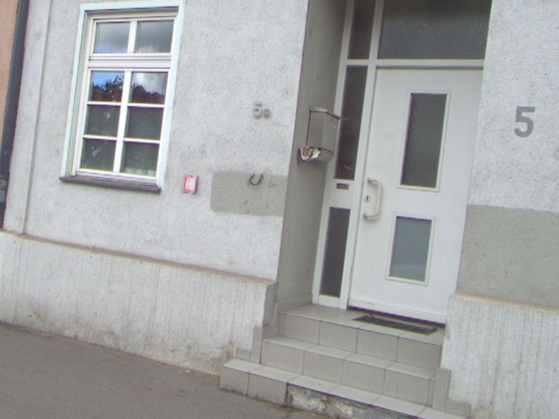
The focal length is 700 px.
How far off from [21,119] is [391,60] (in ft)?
11.9

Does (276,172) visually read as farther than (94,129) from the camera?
No

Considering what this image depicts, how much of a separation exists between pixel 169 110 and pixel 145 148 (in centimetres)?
55

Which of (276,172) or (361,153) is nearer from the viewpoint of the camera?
(276,172)

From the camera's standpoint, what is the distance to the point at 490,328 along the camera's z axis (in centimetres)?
493

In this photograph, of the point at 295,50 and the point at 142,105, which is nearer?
the point at 295,50

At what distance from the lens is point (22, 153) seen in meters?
6.81

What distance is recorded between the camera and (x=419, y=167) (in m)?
7.60

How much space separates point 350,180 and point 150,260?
258 centimetres

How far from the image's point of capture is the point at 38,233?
6.73 m

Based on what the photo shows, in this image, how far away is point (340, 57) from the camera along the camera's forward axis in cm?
646

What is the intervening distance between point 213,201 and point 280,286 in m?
0.90

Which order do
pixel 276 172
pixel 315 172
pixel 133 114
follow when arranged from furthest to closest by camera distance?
pixel 133 114 > pixel 315 172 > pixel 276 172

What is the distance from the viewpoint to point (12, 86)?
674 centimetres

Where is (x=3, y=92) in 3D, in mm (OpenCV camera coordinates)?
(-2834, -1165, 6843)

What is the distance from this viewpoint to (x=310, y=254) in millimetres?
6330

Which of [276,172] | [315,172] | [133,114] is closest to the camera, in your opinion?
[276,172]

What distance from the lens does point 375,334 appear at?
5481mm

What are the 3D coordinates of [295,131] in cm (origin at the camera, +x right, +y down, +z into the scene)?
(11, -61, 574)

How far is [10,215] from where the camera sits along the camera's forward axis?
6.82 meters

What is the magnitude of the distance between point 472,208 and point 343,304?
1.35 metres

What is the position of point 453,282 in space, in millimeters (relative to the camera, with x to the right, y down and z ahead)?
(1410, 579, 6102)

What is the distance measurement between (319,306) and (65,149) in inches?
112
